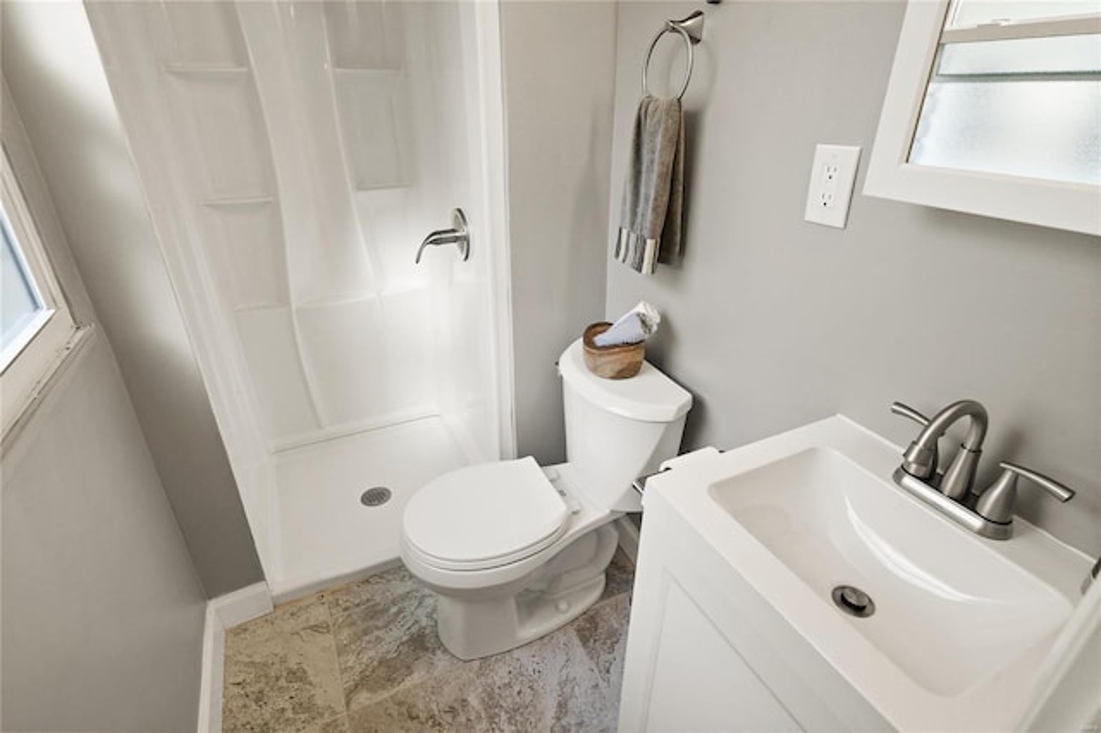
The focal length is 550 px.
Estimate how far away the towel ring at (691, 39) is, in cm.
113.3
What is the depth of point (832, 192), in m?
0.952
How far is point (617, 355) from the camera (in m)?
1.388
